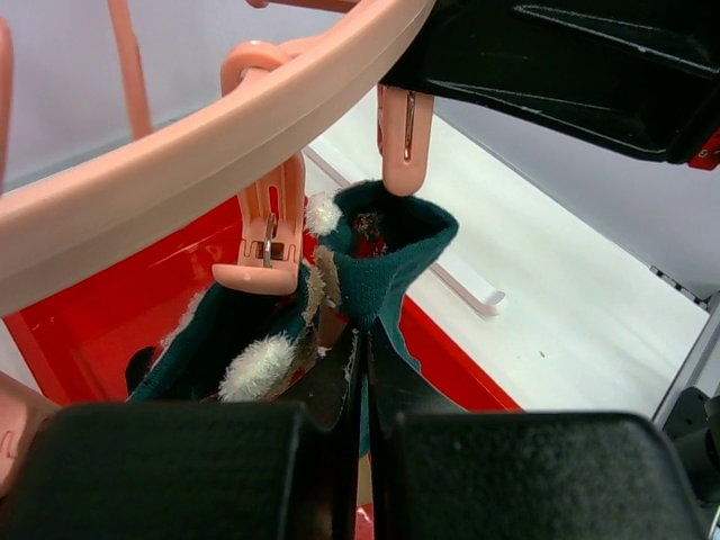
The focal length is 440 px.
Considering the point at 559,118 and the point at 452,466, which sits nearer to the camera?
the point at 452,466

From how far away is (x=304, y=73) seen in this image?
69mm

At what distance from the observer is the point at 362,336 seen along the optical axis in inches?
5.03

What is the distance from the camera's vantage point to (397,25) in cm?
8.5

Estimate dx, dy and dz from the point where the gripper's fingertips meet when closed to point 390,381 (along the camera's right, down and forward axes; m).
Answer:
(0.007, 0.005, -0.057)

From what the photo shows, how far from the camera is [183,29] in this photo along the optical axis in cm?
58.2

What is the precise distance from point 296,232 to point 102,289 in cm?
43.1

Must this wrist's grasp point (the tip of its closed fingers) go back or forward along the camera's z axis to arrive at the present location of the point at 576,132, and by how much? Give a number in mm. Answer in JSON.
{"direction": "back", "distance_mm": 30}

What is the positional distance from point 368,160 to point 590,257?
344 mm

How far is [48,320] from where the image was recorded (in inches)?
16.93

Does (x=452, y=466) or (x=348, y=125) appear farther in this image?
(x=348, y=125)

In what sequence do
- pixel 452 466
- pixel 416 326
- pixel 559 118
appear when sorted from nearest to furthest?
pixel 452 466 → pixel 559 118 → pixel 416 326

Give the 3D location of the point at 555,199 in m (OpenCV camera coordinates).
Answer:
(0.313, -0.120, 0.729)

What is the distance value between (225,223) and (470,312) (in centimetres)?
31.3

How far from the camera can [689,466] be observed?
0.417 meters

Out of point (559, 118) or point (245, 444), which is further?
point (559, 118)

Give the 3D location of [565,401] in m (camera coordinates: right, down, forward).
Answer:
(0.219, 0.143, 0.483)

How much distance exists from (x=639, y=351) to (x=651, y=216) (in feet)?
0.731

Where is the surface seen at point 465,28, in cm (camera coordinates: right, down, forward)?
(2.5, -6.0, 10.9)

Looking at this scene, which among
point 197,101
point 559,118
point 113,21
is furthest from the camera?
point 197,101

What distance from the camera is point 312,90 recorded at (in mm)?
71

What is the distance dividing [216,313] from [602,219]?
0.713 m

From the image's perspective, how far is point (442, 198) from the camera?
632 millimetres

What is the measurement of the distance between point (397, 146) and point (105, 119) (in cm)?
59.9

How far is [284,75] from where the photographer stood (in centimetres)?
6.7

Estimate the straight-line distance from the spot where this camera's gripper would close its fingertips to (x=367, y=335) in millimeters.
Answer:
21

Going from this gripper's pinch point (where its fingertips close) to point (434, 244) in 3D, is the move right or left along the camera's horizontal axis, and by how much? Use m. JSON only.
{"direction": "right", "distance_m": 0.023}
